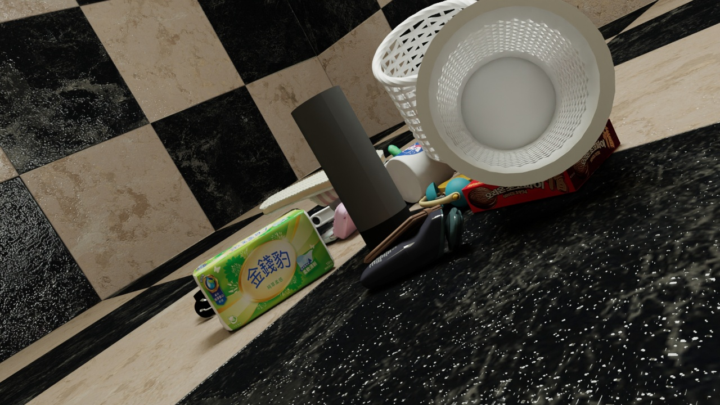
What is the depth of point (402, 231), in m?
0.654
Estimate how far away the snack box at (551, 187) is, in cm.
66.9
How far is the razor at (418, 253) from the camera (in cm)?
60.0
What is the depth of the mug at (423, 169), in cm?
96.3
